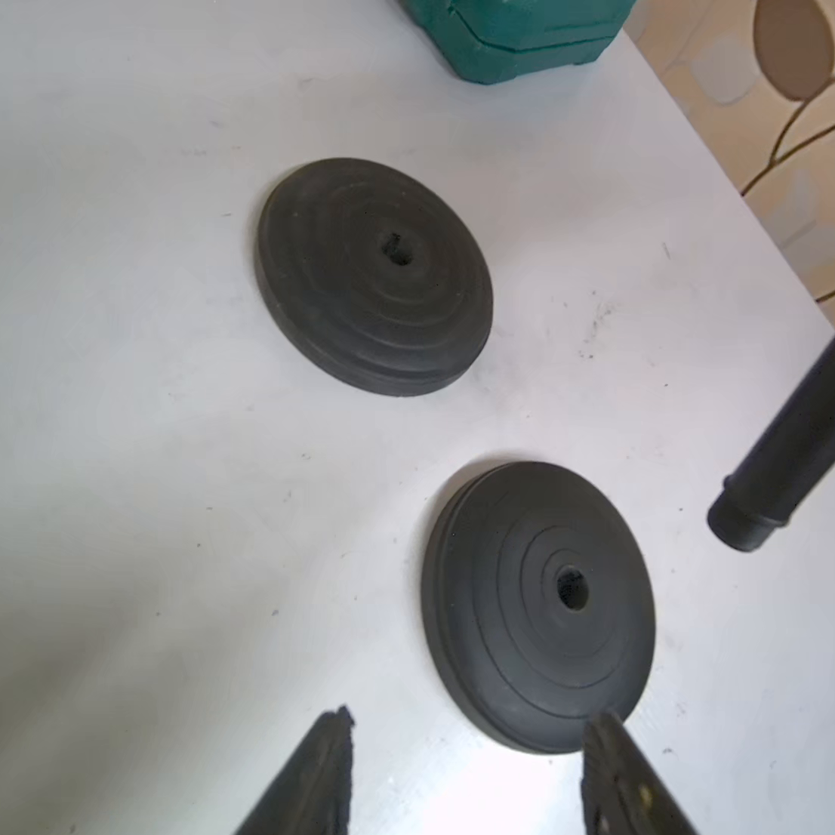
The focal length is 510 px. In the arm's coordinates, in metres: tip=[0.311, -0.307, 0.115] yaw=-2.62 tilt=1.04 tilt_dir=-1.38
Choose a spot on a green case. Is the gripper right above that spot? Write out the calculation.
Green case: pixel (499, 39)
Spot straight below the gripper: (333, 737)
Offset right in the picture: about 0.043 m
Offset up in the picture: about 0.348 m
Picture right, in the arm's axes = (cos(yaw), sin(yaw)) = (cos(-2.62), sin(-2.62)) = (-0.867, -0.498)
Picture up, in the arm's axes = (-sin(yaw), cos(yaw)) = (0.498, -0.867)
Move = offset right * picture right + offset up * picture up = 0.043 * (-0.867, -0.498) + 0.348 * (0.498, -0.867) = (0.136, -0.323) m
Goal = tip + move = (0.311, -0.307) + (0.136, -0.323) = (0.447, -0.630) m
Length of the move = sqrt(0.136^2 + (-0.323)^2) = 0.350 m
Lined up (within 0.02 m)? 0.350 >= 0.02, so no
